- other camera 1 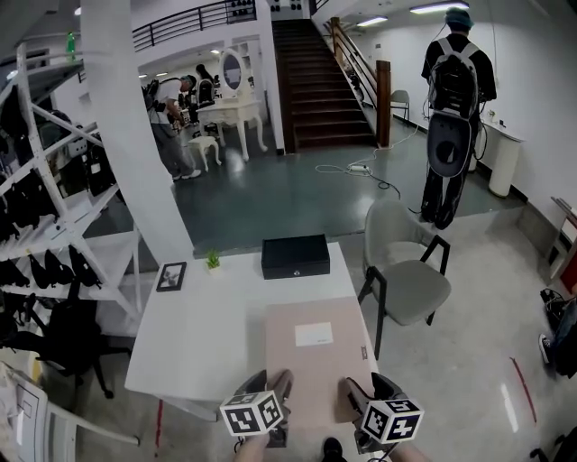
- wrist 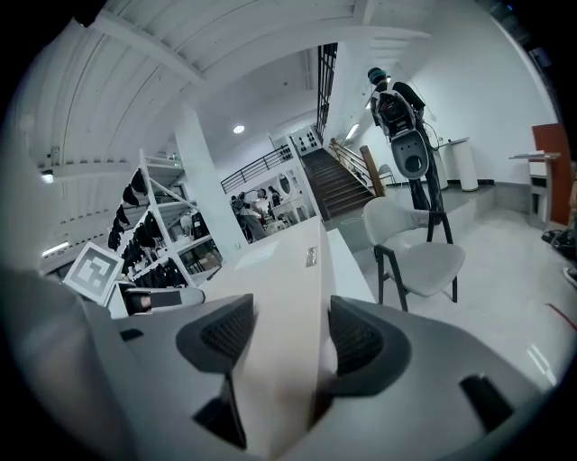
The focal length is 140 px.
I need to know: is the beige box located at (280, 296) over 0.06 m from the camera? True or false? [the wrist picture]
true

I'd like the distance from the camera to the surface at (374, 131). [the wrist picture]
approximately 3.26 m

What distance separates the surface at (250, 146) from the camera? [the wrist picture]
approximately 6.30 m

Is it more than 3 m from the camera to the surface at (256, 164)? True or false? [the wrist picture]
true

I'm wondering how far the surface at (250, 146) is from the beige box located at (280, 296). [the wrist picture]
approximately 7.94 m

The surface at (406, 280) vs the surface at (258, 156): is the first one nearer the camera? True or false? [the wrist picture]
true

